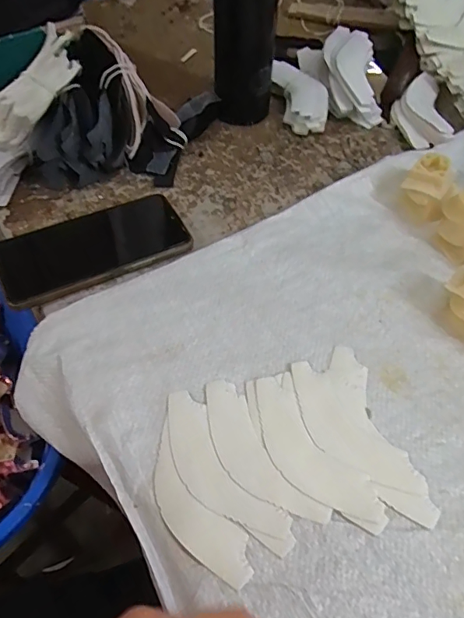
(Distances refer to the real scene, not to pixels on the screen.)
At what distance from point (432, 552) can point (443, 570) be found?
0.01 m

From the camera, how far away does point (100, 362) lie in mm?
352

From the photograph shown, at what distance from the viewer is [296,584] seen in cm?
27.3

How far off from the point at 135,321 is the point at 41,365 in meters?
0.08

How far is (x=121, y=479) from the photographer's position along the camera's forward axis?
31.0cm

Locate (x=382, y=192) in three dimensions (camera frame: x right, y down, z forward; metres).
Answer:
(0.150, -0.116, 0.466)

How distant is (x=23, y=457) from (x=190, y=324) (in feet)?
0.79

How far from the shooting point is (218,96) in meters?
0.53

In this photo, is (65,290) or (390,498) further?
(65,290)

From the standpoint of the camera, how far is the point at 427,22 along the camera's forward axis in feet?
1.88

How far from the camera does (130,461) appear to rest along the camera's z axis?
12.33 inches

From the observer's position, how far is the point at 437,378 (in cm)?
35.5

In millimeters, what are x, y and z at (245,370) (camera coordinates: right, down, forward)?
(10, 46, 355)

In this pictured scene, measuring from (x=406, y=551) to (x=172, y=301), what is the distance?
0.24 metres

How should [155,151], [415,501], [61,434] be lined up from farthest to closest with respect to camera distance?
[155,151], [61,434], [415,501]

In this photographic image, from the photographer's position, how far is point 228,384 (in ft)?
1.14

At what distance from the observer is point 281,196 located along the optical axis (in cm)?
47.7

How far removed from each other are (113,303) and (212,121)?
0.881 ft

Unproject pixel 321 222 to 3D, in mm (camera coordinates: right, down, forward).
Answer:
(85, -82, 445)

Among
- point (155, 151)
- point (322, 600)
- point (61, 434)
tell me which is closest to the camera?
point (322, 600)

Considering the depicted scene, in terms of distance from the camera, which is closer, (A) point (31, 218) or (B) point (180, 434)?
(B) point (180, 434)

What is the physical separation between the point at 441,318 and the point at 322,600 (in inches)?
9.17

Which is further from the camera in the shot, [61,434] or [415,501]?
[61,434]
